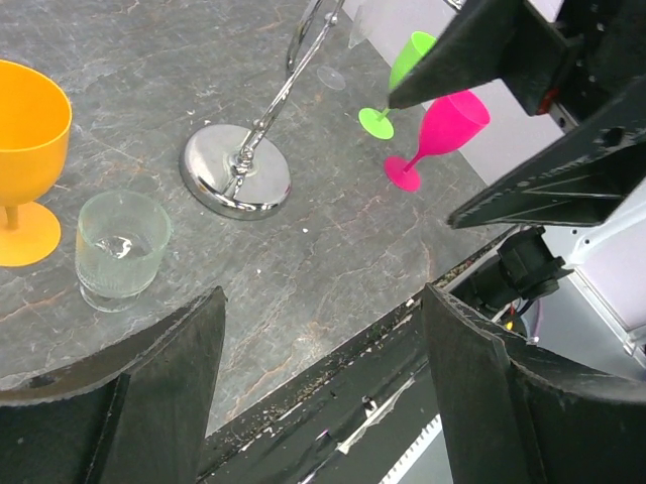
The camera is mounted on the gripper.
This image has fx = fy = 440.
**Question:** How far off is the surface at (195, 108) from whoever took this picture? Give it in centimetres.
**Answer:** 60.7 cm

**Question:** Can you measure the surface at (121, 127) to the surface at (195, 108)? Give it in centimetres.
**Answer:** 11.1 cm

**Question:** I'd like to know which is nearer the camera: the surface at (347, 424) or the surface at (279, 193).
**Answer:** The surface at (347, 424)

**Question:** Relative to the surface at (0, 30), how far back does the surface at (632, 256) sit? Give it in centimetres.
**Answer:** 26.4 cm

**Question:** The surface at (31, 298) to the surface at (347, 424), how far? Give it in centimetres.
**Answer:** 32.9 cm

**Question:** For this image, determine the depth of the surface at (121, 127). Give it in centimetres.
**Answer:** 53.1 cm

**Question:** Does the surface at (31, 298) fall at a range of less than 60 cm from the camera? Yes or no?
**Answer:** Yes

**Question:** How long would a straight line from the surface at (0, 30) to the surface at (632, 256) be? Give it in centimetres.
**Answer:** 102.8 cm

